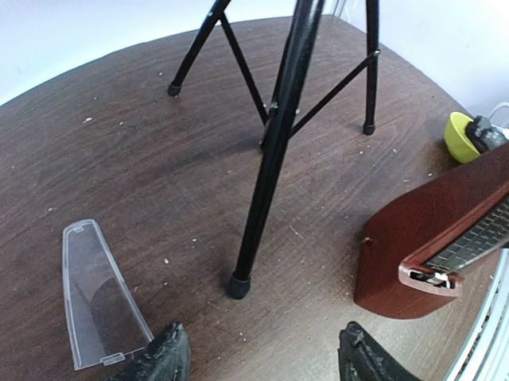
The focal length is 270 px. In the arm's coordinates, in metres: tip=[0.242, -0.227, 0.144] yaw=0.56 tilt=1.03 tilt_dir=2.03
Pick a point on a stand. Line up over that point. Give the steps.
Stand: pixel (278, 121)
Spot straight below the gripper: (237, 348)
Error right in the picture ≈ 0.006 m
Error up in the picture ≈ 0.111 m
Picture right, in the arm's axes = (cos(yaw), sin(yaw)) = (cos(0.56), sin(0.56)) = (0.847, 0.531)
Picture up, in the arm's axes = (-sin(yaw), cos(yaw)) = (-0.531, 0.847)
Move = error right × picture right + error up × picture up = 0.006 × (0.847, 0.531) + 0.111 × (-0.531, 0.847) = (-0.054, 0.097) m
New position = tip + move = (0.242, -0.227) + (-0.054, 0.097) = (0.188, -0.130) m
Length of the move = √((-0.054)² + 0.097²) = 0.111 m
Lined up before the move (within 0.02 m)? 0.111 ≥ 0.02, so no
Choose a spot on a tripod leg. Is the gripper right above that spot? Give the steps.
Tripod leg: pixel (211, 17)
Spot straight below the gripper: (237, 348)
Error right in the picture ≈ -0.056 m
Error up in the picture ≈ 0.262 m
Picture right, in the arm's axes = (cos(yaw), sin(yaw)) = (cos(0.56), sin(0.56)) = (0.847, 0.531)
Picture up, in the arm's axes = (-sin(yaw), cos(yaw)) = (-0.531, 0.847)
Move = error right × picture right + error up × picture up = -0.056 × (0.847, 0.531) + 0.262 × (-0.531, 0.847) = (-0.187, 0.192) m
New position = tip + move = (0.242, -0.227) + (-0.187, 0.192) = (0.055, -0.035) m
Length of the move = √((-0.187)² + 0.192²) = 0.268 m
Lined up (within 0.02 m)? 0.268 ≥ 0.02, so no
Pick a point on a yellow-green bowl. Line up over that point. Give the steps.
Yellow-green bowl: pixel (460, 146)
Spot straight below the gripper: (237, 348)
Error right in the picture ≈ 0.348 m
Error up in the picture ≈ 0.269 m
Picture right, in the arm's axes = (cos(yaw), sin(yaw)) = (cos(0.56), sin(0.56)) = (0.847, 0.531)
Picture up, in the arm's axes = (-sin(yaw), cos(yaw)) = (-0.531, 0.847)
Move = error right × picture right + error up × picture up = 0.348 × (0.847, 0.531) + 0.269 × (-0.531, 0.847) = (0.152, 0.413) m
New position = tip + move = (0.242, -0.227) + (0.152, 0.413) = (0.394, 0.186) m
Length of the move = √(0.152² + 0.413²) = 0.440 m
Lined up before the move (within 0.02 m)? 0.440 ≥ 0.02, so no
